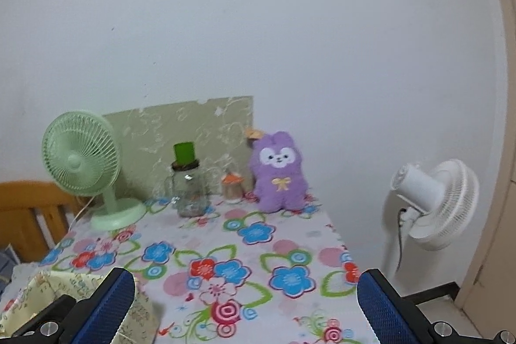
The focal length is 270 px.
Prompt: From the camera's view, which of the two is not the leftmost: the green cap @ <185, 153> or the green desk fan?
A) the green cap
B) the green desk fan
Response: A)

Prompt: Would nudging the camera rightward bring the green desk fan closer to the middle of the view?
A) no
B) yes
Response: A)

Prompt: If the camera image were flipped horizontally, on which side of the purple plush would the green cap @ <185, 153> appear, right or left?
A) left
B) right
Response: B)

